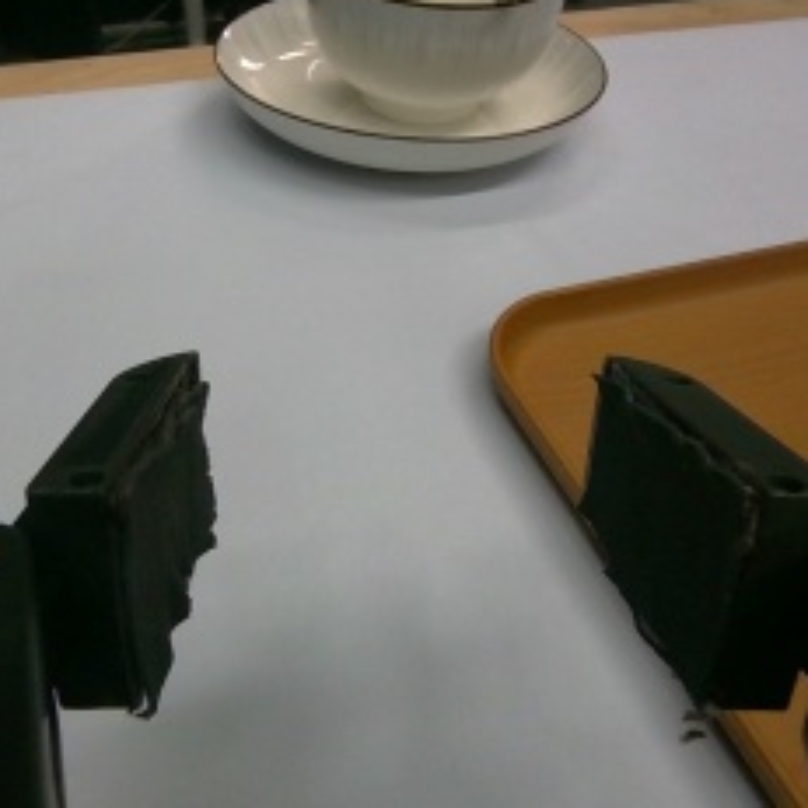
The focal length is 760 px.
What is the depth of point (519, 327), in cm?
25.1
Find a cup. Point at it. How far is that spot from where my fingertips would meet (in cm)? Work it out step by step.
Where the fingertips would meet: at (393, 439), depth ≈ 11.4 cm
Cup: at (435, 29), depth ≈ 29.4 cm
Ahead = object depth - fingertip depth = 29.4 - 11.4 = 18.0 cm
Right of the fingertips ≈ 3.2 cm
Down from the fingertips ≈ -14.7 cm
Distance = √(ahead² + right² + down²) = √(18.0² + 3.2² + (-14.7)²) = 23.5 cm
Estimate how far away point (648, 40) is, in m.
0.46
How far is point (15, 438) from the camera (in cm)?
22.3
